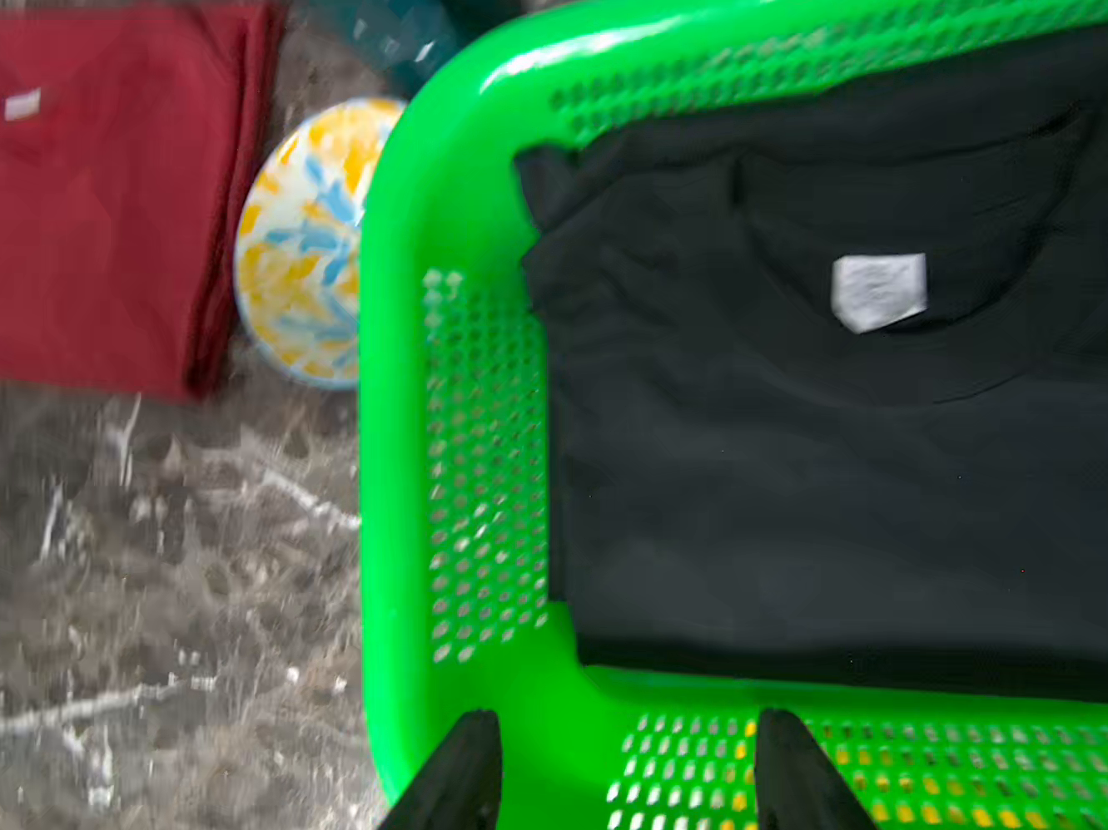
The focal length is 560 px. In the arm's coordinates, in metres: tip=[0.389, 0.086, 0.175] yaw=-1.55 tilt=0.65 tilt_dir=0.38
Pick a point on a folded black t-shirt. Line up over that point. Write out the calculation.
Folded black t-shirt: at (952, 435)
Spot straight below the gripper: (710, 595)
Gap right in the image ≈ 0.090 m
Gap up in the image ≈ 0.058 m
Image right, in the arm's axes = (cos(yaw), sin(yaw)) = (cos(-1.55), sin(-1.55)) = (0.021, -1.000)
Image up, in the arm's axes = (-sin(yaw), cos(yaw)) = (1.000, 0.021)
Move = gap right * image right + gap up * image up = 0.090 * (0.021, -1.000) + 0.058 * (1.000, 0.021) = (0.060, -0.089) m
New position = tip + move = (0.389, 0.086) + (0.060, -0.089) = (0.449, -0.003) m
Length of the move = sqrt(0.060^2 + (-0.089)^2) = 0.107 m
Lined up before the move (within 0.02 m)? 0.107 >= 0.02, so no
